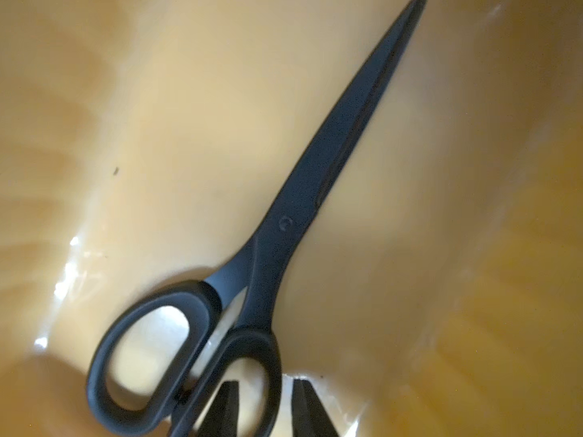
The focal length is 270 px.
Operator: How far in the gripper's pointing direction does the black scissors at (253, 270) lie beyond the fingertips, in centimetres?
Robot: 2.0
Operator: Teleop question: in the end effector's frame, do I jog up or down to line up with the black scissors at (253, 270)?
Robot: up
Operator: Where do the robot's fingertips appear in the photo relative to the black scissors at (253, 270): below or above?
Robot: below
